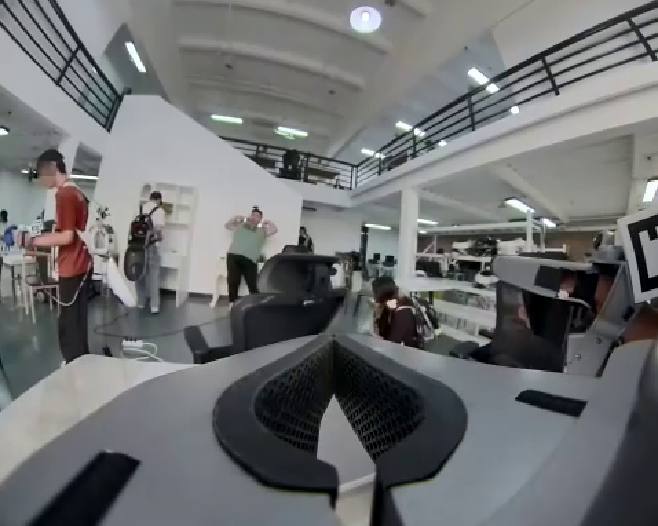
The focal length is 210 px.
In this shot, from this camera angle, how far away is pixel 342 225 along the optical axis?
6324 millimetres

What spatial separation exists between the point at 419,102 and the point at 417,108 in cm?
24.7

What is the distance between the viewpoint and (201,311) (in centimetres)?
281.3

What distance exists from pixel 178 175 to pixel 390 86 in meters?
5.10

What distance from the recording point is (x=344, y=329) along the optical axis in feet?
9.90

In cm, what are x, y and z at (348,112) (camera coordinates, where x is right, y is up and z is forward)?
(66.4, 487.2, 568.5)

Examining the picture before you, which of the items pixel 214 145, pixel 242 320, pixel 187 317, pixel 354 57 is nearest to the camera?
pixel 242 320

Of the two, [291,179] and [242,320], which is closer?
[242,320]

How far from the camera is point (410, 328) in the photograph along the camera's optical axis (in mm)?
1657

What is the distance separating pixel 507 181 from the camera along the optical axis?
95.68 inches

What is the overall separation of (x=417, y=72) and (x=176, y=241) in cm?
578.0

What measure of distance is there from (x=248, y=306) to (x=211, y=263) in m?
3.19

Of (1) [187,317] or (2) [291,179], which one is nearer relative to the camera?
(1) [187,317]

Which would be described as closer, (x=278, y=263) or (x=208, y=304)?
(x=278, y=263)

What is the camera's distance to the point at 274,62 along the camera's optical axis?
3884 millimetres

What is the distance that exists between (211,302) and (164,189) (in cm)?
204.7

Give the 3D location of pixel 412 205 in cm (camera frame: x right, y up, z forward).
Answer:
(150.5, 100.4, 349.9)

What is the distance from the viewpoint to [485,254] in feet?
7.56

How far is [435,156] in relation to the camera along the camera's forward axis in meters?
2.71

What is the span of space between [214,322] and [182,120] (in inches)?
135.99

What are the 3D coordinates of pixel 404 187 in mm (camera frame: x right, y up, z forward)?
(1390, 1357, 3537)

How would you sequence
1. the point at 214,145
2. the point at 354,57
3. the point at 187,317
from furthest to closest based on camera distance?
1. the point at 354,57
2. the point at 214,145
3. the point at 187,317

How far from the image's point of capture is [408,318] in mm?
1658
